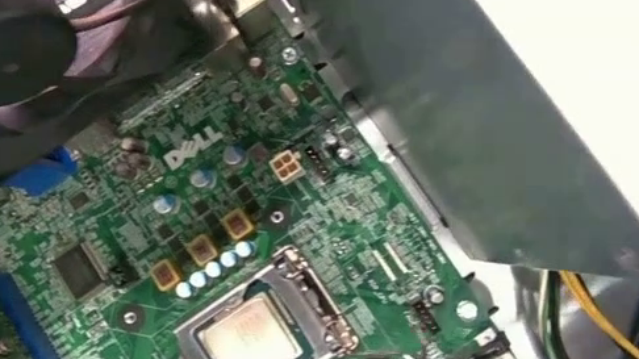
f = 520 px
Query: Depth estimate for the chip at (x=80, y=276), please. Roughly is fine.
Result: 22 centimeters
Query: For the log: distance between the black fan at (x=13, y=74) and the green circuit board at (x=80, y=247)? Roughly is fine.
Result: 11 centimeters
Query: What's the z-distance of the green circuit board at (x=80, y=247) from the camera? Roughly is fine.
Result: 22 centimeters
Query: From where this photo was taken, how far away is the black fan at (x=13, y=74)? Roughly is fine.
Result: 13 centimeters
